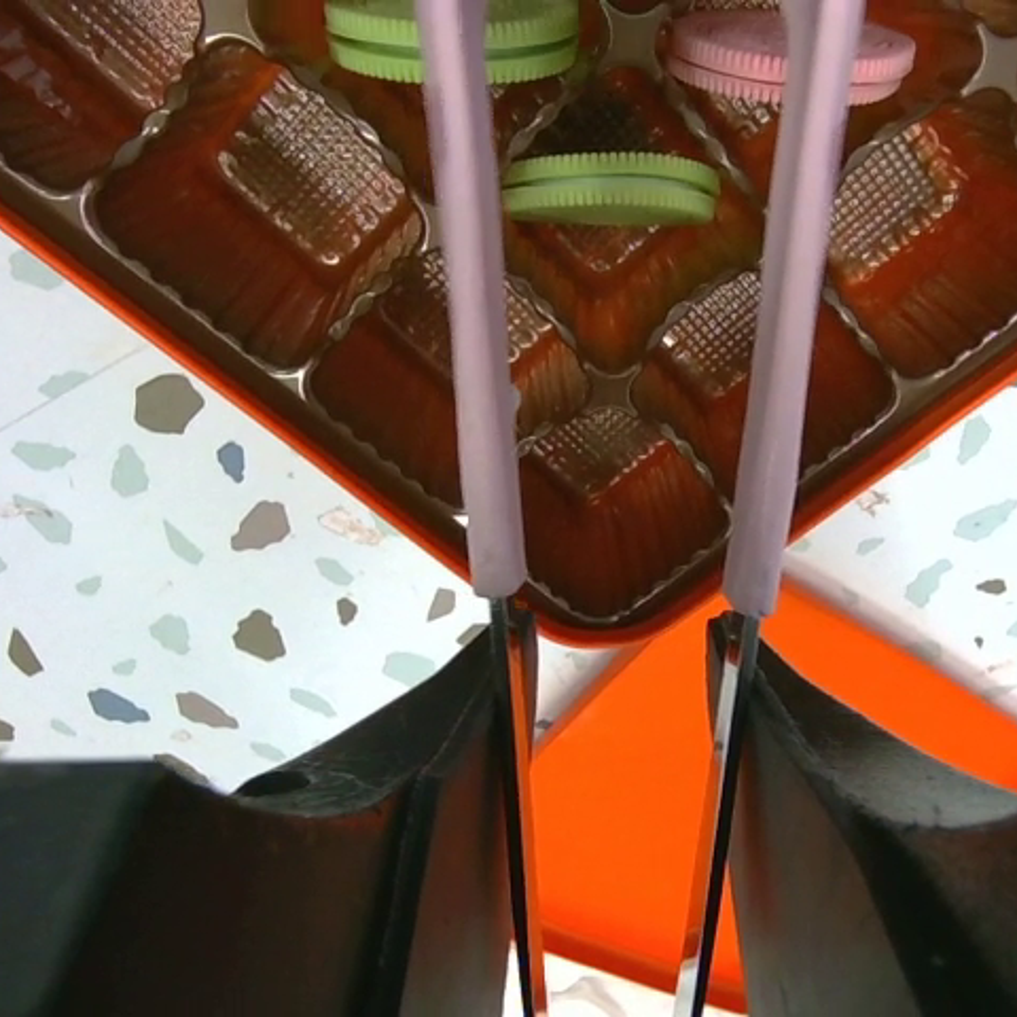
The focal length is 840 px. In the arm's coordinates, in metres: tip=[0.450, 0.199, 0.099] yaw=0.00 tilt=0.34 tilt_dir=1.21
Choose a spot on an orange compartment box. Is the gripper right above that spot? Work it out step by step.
Orange compartment box: pixel (227, 185)
Where the gripper would land: (586, 433)
Gap right in the image: about -0.073 m
Gap up in the image: about 0.062 m
Image right, in the arm's axes = (cos(yaw), sin(yaw)) = (cos(0.00), sin(0.00)) = (1.000, 0.000)
Image up, in the arm's axes = (-sin(yaw), cos(yaw)) = (0.000, 1.000)
Move = gap right * image right + gap up * image up = -0.073 * (1.000, 0.000) + 0.062 * (0.000, 1.000) = (-0.073, 0.062) m
New position = tip + move = (0.450, 0.199) + (-0.073, 0.062) = (0.377, 0.261) m
Distance to move = sqrt((-0.073)^2 + 0.062^2) = 0.096 m
Lined up (within 0.02 m)? 0.096 >= 0.02, so no
